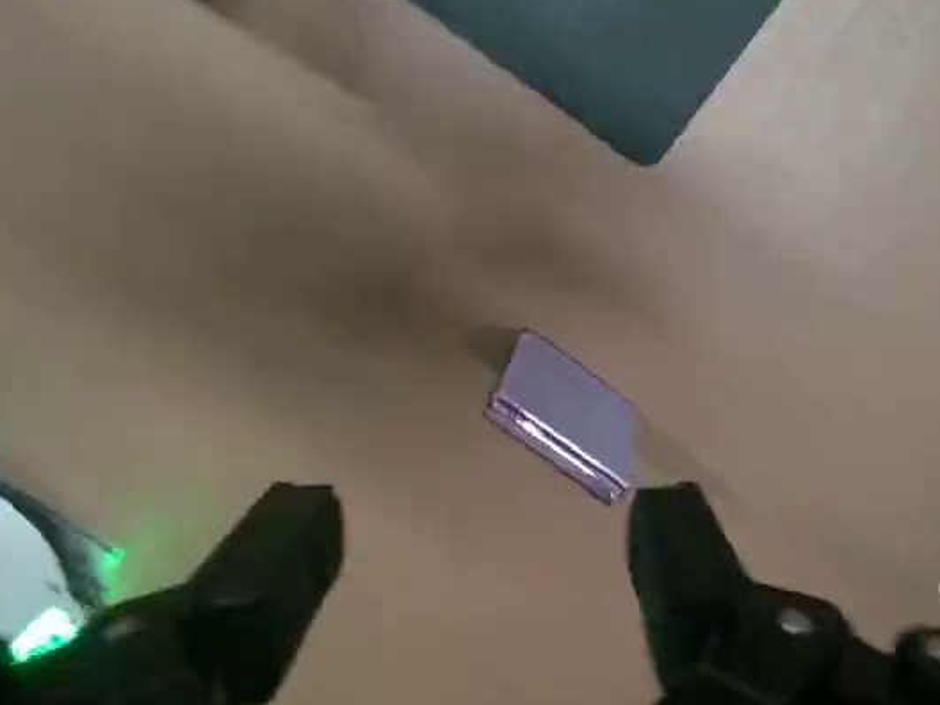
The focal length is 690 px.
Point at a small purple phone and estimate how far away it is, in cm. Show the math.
Position in the image: (551, 403)
Edge pixels: (506, 371), (635, 464)
Size in the image = √((635 − 506)² + (464 − 371)²) = 159 px
Real size ≈ 7.3 cm
Depth = focal length × real size ÷ size in the image = 690 × 7.3 ÷ 159 = 31.7 cm
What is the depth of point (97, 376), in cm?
44.2
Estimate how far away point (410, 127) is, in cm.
36.0
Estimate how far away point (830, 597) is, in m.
0.41
